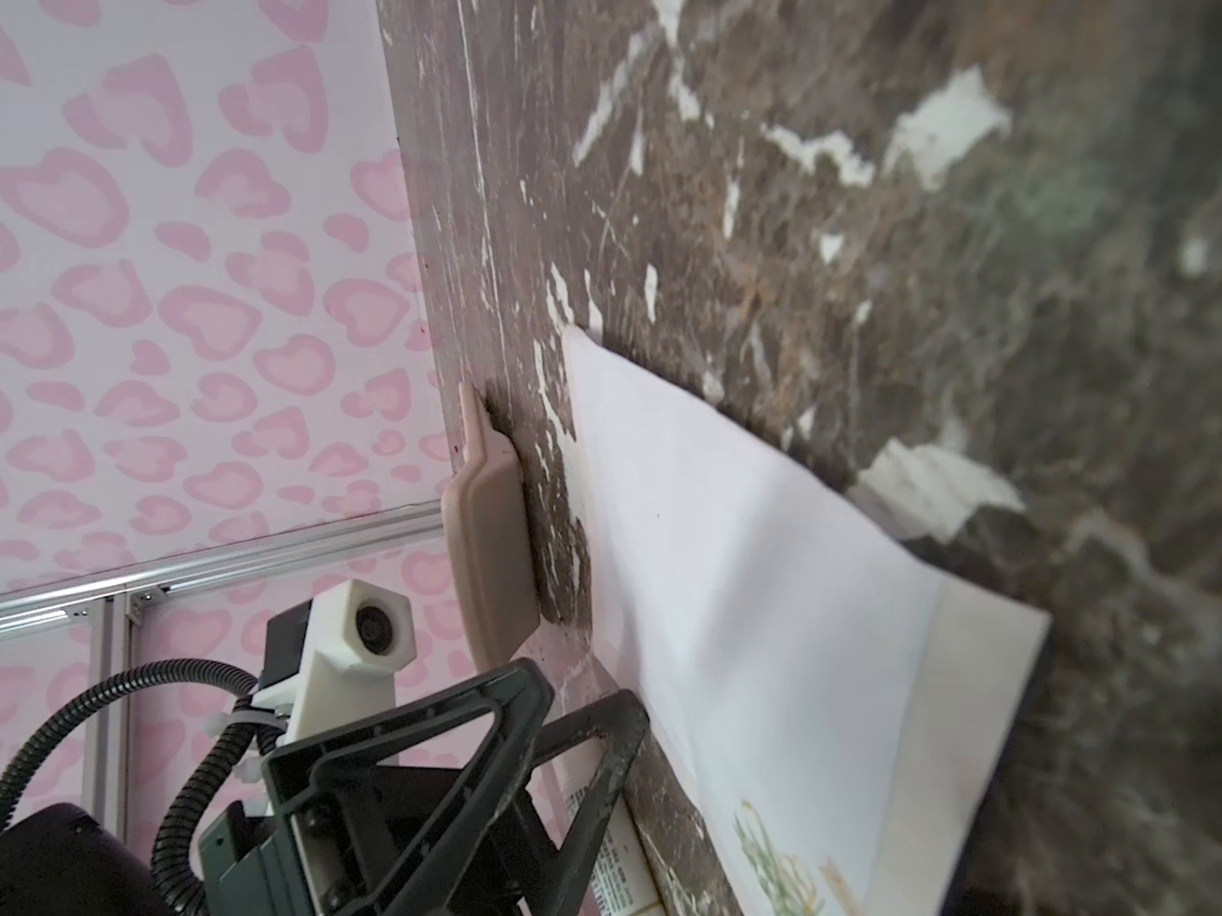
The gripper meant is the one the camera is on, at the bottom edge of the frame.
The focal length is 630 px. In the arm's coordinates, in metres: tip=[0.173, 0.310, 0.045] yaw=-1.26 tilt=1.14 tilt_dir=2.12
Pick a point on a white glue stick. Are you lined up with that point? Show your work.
White glue stick: pixel (627, 896)
Going straight down, the gripper lands at: (863, 801)
Offset right in the image ~ -0.075 m
Offset up in the image ~ -0.168 m
Image right, in the arm's axes = (cos(yaw), sin(yaw)) = (cos(-1.26), sin(-1.26)) = (0.306, -0.952)
Image up, in the arm's axes = (-sin(yaw), cos(yaw)) = (0.952, 0.306)
Move = offset right * image right + offset up * image up = -0.075 * (0.306, -0.952) + (-0.168) * (0.952, 0.306) = (-0.183, 0.020) m
Target = tip + move = (0.173, 0.310) + (-0.183, 0.020) = (-0.010, 0.330) m
Length of the move = sqrt((-0.183)**2 + 0.020**2) = 0.184 m
Lined up (within 0.02 m)? 0.184 >= 0.02, so no
